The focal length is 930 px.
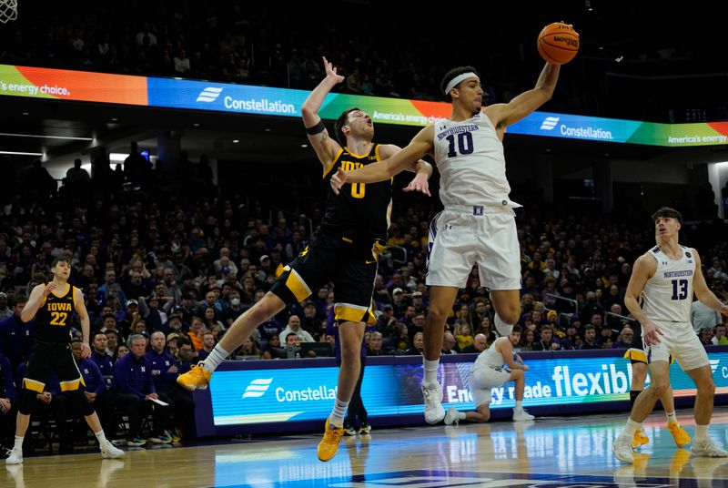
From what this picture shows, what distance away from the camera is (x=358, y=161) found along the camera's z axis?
7848mm

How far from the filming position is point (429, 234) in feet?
24.9

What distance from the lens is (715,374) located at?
19.1 m

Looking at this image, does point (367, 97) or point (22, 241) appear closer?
point (22, 241)

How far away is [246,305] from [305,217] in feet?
24.7

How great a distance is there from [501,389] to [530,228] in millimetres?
12359

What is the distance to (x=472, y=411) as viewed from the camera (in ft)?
53.4

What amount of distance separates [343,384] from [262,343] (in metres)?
9.06

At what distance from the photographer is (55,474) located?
378 inches

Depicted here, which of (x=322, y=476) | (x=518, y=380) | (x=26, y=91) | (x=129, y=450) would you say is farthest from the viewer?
(x=26, y=91)

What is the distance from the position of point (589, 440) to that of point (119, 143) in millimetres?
20173

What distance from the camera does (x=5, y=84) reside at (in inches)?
791

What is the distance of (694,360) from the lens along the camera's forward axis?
31.1ft

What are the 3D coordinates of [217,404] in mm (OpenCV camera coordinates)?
(-2183, 2401, 13852)

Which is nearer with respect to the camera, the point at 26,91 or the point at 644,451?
the point at 644,451

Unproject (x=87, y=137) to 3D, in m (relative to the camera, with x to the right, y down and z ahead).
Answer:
(-8.43, -3.24, 28.28)

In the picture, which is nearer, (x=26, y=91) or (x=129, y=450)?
(x=129, y=450)

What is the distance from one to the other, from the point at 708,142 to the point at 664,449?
24.0m

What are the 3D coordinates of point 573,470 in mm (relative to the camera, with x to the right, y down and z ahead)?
(1874, 2021, 8281)

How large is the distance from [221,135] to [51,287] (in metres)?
17.5

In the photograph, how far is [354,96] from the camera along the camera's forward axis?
992 inches

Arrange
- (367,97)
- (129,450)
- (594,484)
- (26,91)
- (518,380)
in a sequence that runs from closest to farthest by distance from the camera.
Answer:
1. (594,484)
2. (129,450)
3. (518,380)
4. (26,91)
5. (367,97)

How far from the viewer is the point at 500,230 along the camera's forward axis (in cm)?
716
